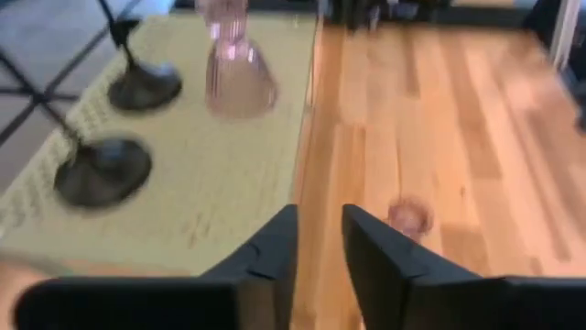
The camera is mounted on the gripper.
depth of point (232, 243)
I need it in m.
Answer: 0.20 metres
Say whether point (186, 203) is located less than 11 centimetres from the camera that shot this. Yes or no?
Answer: no
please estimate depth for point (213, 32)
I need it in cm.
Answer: 23 centimetres
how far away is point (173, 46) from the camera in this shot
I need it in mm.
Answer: 354 millimetres
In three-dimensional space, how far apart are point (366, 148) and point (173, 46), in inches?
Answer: 11 inches
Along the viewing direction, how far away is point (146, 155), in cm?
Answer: 24 centimetres
